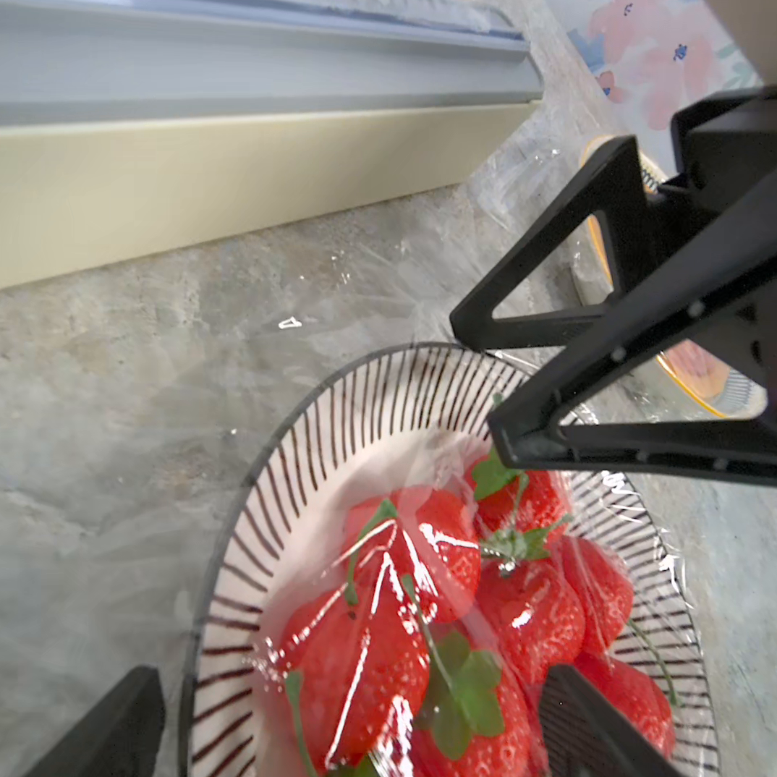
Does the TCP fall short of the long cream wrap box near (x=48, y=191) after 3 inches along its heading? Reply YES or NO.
NO
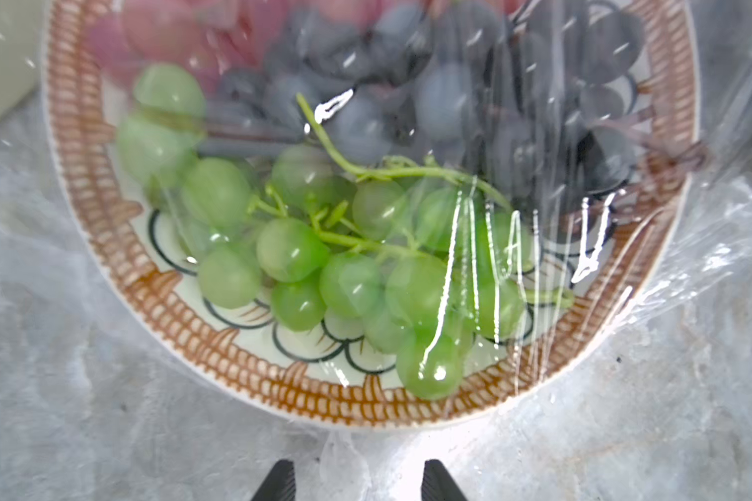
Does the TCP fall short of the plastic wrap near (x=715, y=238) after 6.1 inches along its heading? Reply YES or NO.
NO
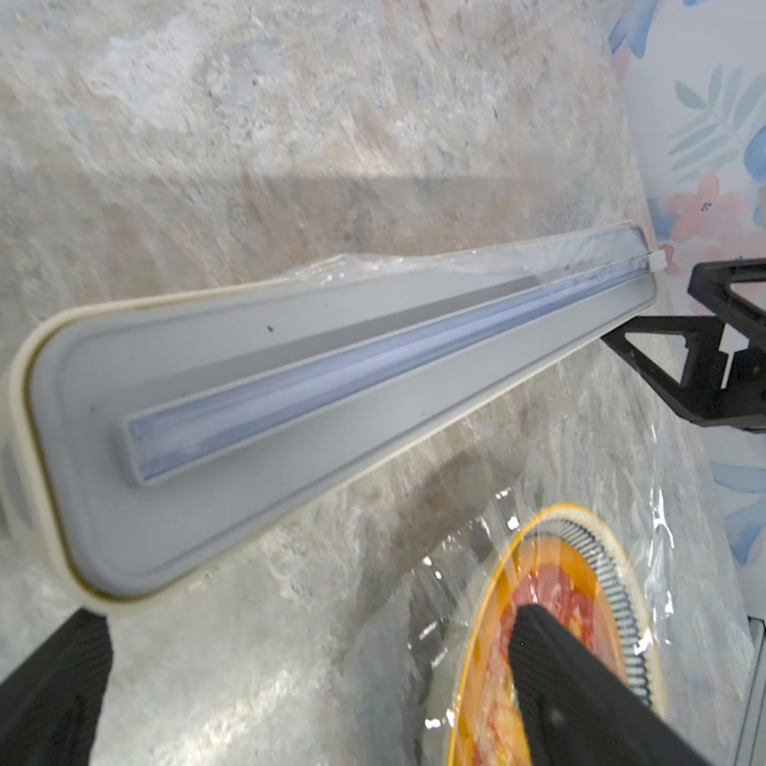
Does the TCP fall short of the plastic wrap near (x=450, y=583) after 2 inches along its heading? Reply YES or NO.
YES
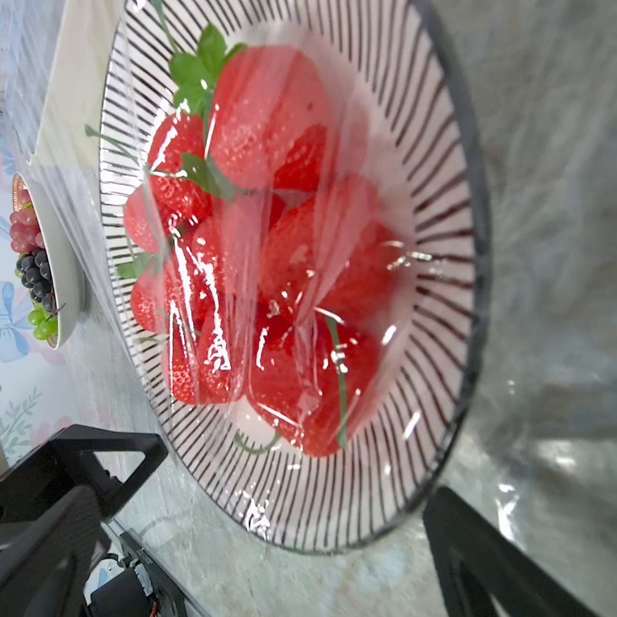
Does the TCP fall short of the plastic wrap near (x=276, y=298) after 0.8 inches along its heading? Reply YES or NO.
YES
